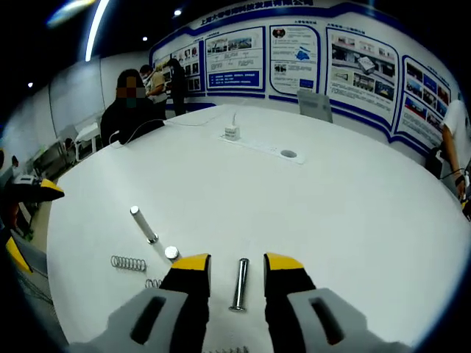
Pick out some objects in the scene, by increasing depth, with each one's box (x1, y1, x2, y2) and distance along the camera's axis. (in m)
- metal pin: [164, 246, 180, 263], 0.106 m
- metal pin: [229, 258, 249, 312], 0.107 m
- metal spring: [145, 279, 162, 288], 0.124 m
- metal pin: [130, 206, 158, 244], 0.140 m
- metal spring: [110, 255, 146, 272], 0.140 m
- white power strip: [218, 135, 305, 165], 0.375 m
- white power adapter: [224, 113, 240, 141], 0.417 m
- gray chair: [297, 89, 333, 123], 1.088 m

